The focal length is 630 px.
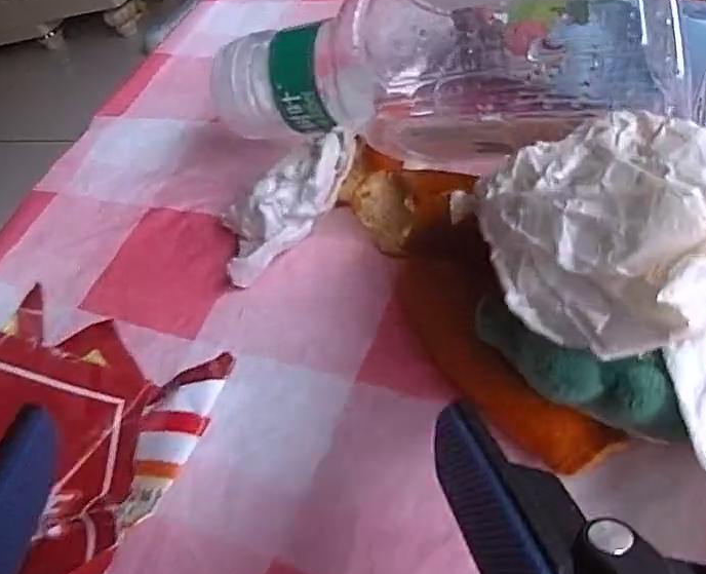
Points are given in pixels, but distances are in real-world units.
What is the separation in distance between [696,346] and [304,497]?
9.9 cm

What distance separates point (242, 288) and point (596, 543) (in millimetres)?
152

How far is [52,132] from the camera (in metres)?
1.21

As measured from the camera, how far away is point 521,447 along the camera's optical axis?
0.15m

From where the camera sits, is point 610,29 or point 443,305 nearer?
point 610,29

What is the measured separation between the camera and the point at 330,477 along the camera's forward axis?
0.514 ft

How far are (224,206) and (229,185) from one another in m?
0.01

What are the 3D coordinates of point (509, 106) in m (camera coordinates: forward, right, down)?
(0.155, 0.041, -0.046)

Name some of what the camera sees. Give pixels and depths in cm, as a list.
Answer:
- large crumpled tissue (626, 234): 10.6 cm

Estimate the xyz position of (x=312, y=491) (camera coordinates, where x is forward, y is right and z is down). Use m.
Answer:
(0.155, -0.009, 0.052)

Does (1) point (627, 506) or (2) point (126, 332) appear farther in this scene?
(2) point (126, 332)

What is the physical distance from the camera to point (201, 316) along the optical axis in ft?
0.66

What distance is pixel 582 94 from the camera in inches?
5.68

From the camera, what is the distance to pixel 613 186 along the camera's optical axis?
110 millimetres

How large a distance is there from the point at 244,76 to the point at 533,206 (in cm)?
11.9

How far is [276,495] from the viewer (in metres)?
0.16

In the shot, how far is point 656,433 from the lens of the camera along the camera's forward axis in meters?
0.13

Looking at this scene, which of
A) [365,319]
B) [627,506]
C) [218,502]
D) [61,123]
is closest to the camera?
[627,506]
